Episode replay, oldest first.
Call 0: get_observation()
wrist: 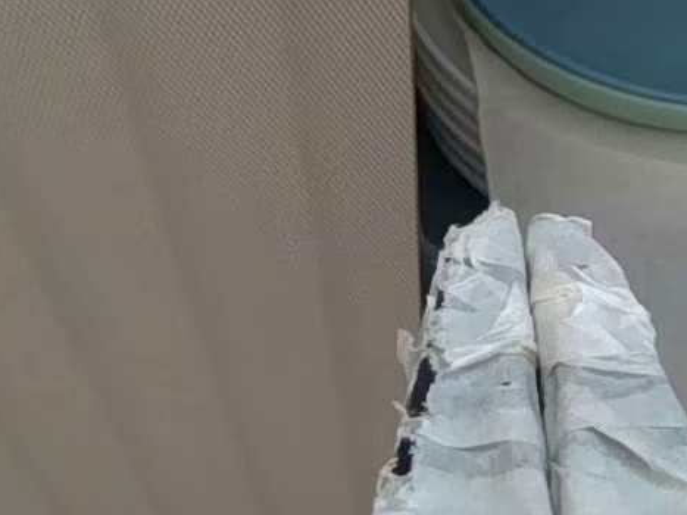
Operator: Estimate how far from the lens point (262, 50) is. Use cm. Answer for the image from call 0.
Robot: I'd estimate 25.2 cm.
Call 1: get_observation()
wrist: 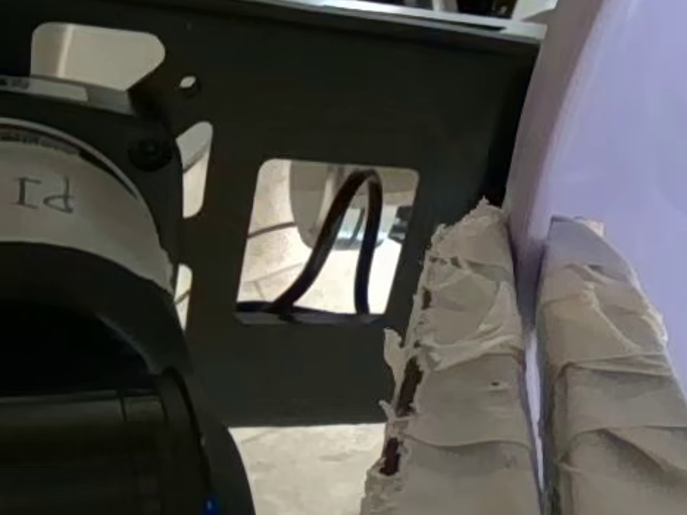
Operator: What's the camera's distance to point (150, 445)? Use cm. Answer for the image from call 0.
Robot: Estimated at 38.9 cm.
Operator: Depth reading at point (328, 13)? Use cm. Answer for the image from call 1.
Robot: Its depth is about 28.6 cm.
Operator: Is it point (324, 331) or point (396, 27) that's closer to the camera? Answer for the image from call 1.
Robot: The nearer one is point (396, 27).
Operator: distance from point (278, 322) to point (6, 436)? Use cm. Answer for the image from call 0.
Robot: Straight line: 12.6 cm.
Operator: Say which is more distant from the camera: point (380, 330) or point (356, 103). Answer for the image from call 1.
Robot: The farther one is point (380, 330).
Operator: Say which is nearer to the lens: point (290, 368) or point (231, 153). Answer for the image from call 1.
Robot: Looks like point (231, 153).
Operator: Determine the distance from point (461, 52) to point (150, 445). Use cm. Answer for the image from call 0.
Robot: ~19.9 cm
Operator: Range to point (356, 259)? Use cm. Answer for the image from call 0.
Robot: 31.0 cm from the camera.
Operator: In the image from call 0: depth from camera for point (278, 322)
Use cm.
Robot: I'd estimate 33.3 cm.
